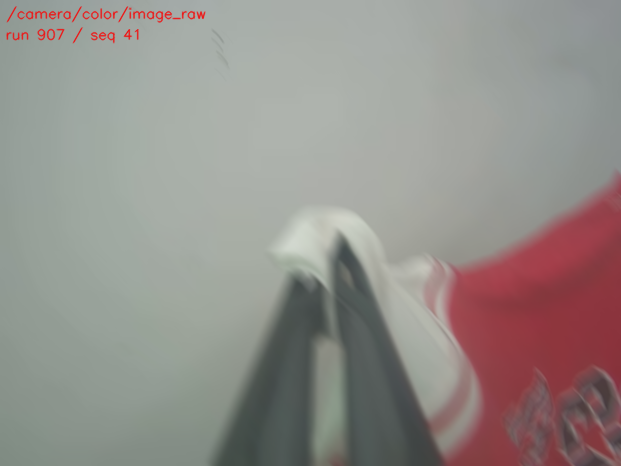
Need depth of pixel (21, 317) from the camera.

40.4 cm

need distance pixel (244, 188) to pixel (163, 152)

11.0 cm

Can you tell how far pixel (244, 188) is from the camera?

44.3 cm

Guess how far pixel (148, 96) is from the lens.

41.3 cm

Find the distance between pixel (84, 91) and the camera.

40.1 cm

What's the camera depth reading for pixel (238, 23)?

42.3 cm

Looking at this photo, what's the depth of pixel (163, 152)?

42.2 cm

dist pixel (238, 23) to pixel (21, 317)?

46.5 cm

